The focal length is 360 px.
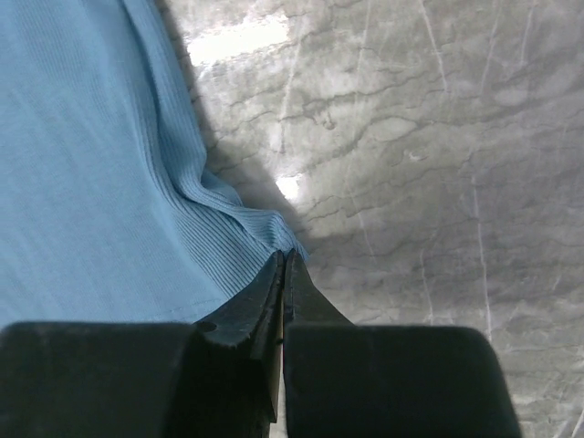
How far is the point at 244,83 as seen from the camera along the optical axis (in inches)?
5.21

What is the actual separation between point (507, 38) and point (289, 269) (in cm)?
10.2

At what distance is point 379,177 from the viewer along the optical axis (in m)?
0.136

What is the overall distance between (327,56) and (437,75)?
38 millimetres

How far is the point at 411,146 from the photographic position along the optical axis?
0.425ft

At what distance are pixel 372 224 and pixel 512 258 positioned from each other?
5.5 centimetres

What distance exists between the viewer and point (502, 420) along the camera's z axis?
2.9cm

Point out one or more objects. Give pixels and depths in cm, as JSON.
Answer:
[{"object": "ribbed cloth", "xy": [99, 172], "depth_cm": 15.9}]

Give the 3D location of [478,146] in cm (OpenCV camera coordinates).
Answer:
(6.3, -2.5, 12.5)

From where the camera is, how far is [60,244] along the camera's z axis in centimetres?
18.0

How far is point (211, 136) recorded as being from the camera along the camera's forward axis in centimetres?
14.3

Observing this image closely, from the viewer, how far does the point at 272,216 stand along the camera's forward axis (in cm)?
14.7

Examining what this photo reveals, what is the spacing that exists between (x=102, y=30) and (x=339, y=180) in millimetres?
104

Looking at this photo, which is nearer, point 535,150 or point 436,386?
point 436,386

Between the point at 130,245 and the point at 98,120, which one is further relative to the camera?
the point at 130,245

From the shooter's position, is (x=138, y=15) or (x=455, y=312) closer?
(x=138, y=15)

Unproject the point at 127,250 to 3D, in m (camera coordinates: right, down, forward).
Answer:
(-0.083, 0.016, 0.173)

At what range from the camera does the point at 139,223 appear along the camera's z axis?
16.5cm
